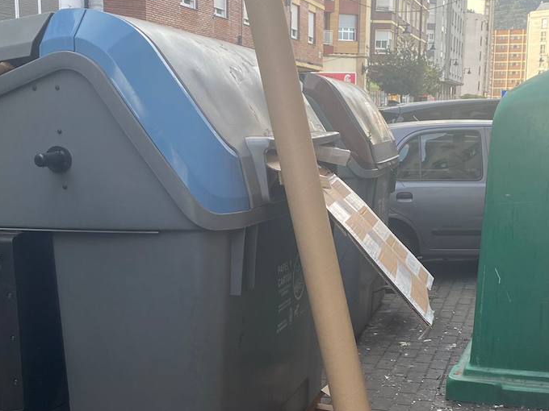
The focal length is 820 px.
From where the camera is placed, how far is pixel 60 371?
2.86 m

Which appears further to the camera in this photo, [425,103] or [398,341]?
[425,103]

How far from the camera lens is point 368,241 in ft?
9.98

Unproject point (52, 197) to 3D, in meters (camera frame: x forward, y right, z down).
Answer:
(2.75, -0.75, -0.03)

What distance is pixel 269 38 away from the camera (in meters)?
2.70

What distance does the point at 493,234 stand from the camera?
466 cm

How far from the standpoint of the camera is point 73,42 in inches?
106

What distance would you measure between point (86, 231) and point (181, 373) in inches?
22.6

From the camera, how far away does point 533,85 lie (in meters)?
4.53

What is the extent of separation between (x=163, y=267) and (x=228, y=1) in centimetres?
2793

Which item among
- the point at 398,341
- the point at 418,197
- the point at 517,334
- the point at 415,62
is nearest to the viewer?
the point at 517,334

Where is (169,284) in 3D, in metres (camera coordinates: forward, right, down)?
(2.68, -0.35, 0.26)

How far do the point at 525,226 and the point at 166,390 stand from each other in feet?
8.46

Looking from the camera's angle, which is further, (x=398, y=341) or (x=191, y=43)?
(x=398, y=341)

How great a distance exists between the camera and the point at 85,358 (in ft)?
9.27

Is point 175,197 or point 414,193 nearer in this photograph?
point 175,197

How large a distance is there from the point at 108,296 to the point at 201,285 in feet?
1.15

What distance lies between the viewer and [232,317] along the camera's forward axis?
279 cm

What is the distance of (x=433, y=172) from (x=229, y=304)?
5619mm

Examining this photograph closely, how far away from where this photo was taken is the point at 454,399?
4.65 metres

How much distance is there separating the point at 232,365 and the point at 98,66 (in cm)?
110

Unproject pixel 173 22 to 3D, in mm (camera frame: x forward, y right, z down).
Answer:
(25833, -3156, -5708)

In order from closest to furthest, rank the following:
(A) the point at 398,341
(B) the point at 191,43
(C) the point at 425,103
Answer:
(B) the point at 191,43 < (A) the point at 398,341 < (C) the point at 425,103
